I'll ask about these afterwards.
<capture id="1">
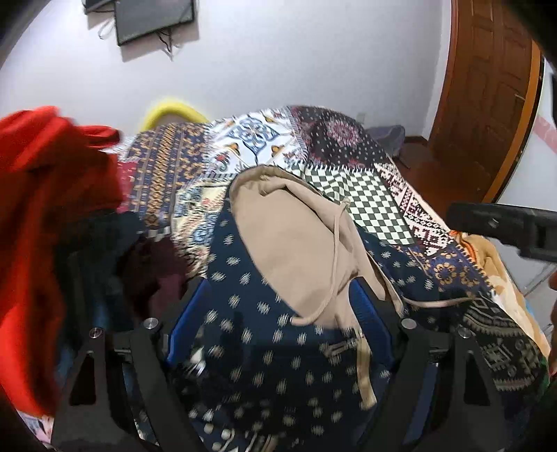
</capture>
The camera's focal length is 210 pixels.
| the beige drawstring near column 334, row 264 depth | 20.9 cm |
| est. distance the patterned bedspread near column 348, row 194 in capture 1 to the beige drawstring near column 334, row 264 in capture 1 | 21.5 cm |
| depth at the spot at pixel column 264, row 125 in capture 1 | 43.3 cm |
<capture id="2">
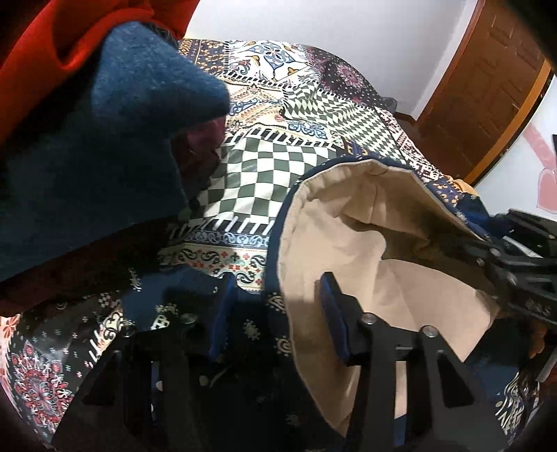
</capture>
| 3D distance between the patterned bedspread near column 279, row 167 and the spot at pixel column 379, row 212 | 10.1 cm |
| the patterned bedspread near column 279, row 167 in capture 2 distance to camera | 19.7 cm |
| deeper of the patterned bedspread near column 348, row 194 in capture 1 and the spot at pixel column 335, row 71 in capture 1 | the spot at pixel column 335, row 71 in capture 1 |
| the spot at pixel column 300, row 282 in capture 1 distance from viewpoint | 20.9 cm |
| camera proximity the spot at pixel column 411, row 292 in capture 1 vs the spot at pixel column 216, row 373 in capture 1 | the spot at pixel column 216, row 373 in capture 1 |
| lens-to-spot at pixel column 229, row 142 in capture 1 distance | 39.2 cm |
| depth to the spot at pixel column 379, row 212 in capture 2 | 14.2 cm |
